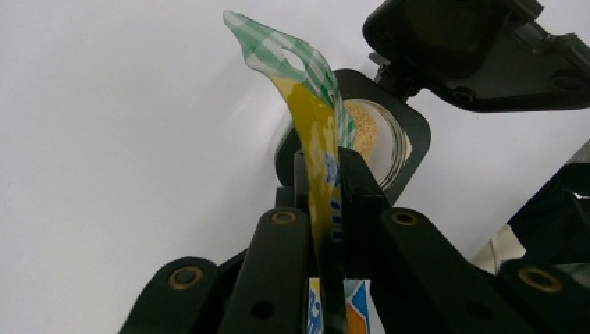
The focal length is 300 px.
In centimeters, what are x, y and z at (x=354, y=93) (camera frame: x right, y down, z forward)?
(3.1, -3.9, 16.0)

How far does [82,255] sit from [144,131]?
114 millimetres

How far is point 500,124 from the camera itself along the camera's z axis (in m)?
0.265

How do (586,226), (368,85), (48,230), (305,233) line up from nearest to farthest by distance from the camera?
(305,233)
(368,85)
(48,230)
(586,226)

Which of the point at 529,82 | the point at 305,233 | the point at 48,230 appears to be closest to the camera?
the point at 305,233

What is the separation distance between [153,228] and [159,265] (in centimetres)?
3.2

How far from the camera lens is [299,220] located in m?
0.075

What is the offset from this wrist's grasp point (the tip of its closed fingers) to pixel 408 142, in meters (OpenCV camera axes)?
(0.053, -0.016, 0.056)

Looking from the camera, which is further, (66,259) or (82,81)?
(66,259)

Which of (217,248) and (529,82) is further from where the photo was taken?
(217,248)

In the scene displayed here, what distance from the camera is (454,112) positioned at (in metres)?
0.257

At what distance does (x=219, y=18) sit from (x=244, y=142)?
0.092 metres

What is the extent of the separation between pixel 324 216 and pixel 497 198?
0.268m

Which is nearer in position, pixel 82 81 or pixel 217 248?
pixel 82 81

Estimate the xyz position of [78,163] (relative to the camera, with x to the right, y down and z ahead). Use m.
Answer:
(-0.163, -0.003, 0.226)

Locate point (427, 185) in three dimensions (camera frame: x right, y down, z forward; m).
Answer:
(0.118, 0.017, 0.269)

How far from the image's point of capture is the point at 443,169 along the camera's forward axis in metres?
0.267

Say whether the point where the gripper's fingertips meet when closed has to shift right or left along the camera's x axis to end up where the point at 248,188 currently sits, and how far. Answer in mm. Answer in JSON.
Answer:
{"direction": "left", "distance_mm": 48}

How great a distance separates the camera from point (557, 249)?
0.331 m

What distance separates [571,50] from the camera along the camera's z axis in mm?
86

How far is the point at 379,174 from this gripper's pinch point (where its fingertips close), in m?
0.088

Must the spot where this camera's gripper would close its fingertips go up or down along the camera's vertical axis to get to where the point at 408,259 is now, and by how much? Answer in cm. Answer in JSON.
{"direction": "down", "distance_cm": 1.7}

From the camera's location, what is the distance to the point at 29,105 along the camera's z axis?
21.4cm

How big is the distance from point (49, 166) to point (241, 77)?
0.518 ft

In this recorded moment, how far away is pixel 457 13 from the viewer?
9.7cm

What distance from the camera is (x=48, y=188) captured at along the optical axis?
0.227 metres

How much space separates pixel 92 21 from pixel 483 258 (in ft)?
1.294
